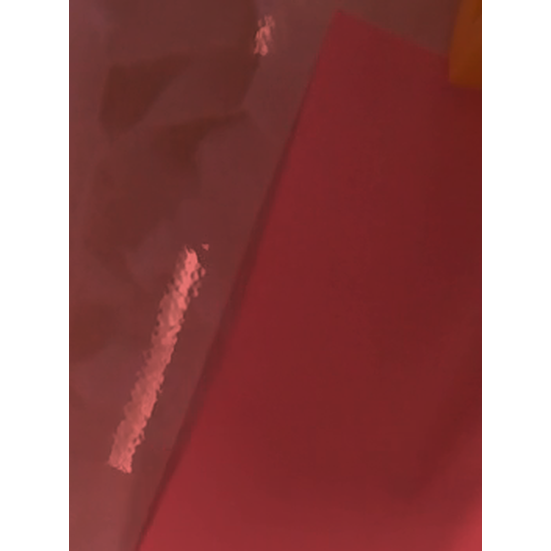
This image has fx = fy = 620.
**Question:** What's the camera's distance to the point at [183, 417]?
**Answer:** About 4 in

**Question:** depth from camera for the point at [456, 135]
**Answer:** About 4 in

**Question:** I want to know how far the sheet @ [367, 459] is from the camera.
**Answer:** About 4 in

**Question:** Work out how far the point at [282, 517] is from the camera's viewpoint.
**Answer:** About 4 in

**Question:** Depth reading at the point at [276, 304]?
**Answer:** About 4 in

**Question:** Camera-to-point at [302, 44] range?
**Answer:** About 4 in

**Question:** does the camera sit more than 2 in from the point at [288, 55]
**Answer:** Yes

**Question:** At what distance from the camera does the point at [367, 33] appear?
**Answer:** About 4 in

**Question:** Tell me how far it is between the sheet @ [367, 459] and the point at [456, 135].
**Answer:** About 2 in

